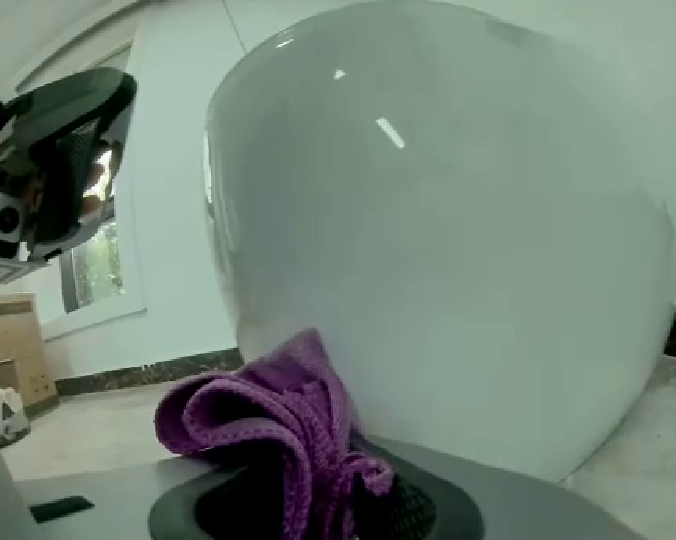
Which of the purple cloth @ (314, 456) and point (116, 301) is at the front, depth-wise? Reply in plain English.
The purple cloth @ (314, 456), by the look of it.
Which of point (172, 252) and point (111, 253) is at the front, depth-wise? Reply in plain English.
Point (172, 252), by the look of it.
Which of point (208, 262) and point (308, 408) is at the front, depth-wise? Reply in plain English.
Point (308, 408), by the look of it.
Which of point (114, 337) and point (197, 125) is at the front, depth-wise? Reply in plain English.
Point (114, 337), by the look of it.
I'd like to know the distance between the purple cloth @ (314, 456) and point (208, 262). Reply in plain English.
roughly 38.7 inches
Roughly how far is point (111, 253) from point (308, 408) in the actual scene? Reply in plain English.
71.9 inches or so.
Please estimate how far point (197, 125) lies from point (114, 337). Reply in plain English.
Roughly 41.9 inches.
